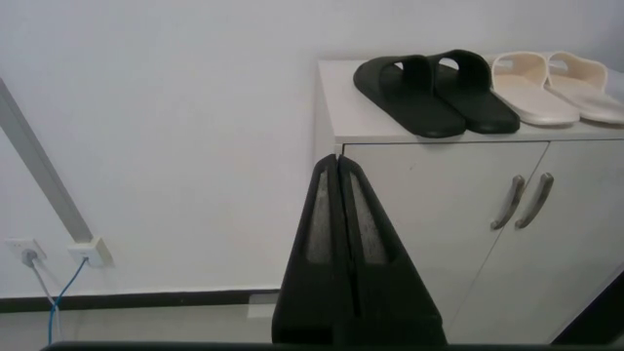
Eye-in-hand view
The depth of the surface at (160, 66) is 464 mm.
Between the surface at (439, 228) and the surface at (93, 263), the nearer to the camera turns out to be the surface at (439, 228).
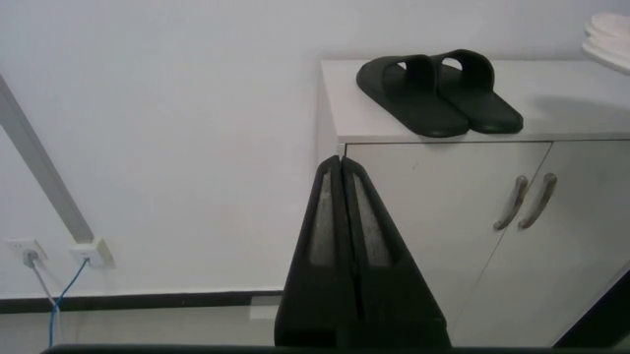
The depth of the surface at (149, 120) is 511 mm.
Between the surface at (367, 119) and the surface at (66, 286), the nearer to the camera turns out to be the surface at (367, 119).
